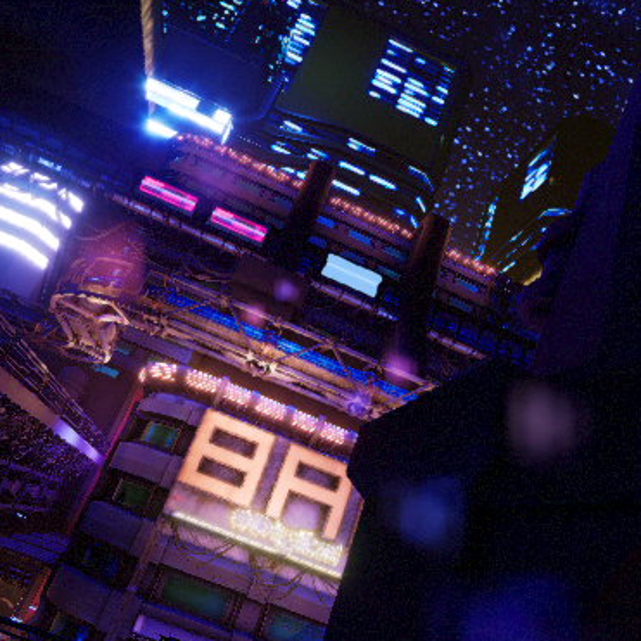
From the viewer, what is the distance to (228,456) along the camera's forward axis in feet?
79.0

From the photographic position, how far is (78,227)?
62.3m

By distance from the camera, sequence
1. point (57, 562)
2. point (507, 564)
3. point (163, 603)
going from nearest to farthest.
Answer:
point (507, 564) < point (163, 603) < point (57, 562)

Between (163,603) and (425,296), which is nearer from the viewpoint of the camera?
(163,603)

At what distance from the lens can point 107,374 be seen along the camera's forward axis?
56.6 m

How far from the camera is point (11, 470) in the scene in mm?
31222

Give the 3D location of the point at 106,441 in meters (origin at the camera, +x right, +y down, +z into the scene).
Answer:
(-18.22, 10.34, 46.53)

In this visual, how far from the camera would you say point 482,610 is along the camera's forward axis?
4140 millimetres

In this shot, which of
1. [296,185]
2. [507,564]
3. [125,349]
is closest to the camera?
[507,564]

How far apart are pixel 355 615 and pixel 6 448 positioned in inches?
1134

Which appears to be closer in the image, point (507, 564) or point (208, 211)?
point (507, 564)

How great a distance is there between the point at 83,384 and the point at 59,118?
38.1 metres

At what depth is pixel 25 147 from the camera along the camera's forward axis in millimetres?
56579

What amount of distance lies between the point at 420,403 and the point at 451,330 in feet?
187

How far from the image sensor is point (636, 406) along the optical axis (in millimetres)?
3298

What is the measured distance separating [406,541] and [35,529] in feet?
160

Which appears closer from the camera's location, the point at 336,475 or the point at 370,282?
the point at 336,475

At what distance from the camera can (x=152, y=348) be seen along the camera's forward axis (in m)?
57.9

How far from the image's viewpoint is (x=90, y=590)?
74.9ft

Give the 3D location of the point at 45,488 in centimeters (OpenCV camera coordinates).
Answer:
(-1960, 1200, 3889)

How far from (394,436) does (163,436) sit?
72.5 feet

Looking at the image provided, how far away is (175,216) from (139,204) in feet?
12.8

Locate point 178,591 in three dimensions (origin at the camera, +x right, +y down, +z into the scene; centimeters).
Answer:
(-626, 1201, 2398)
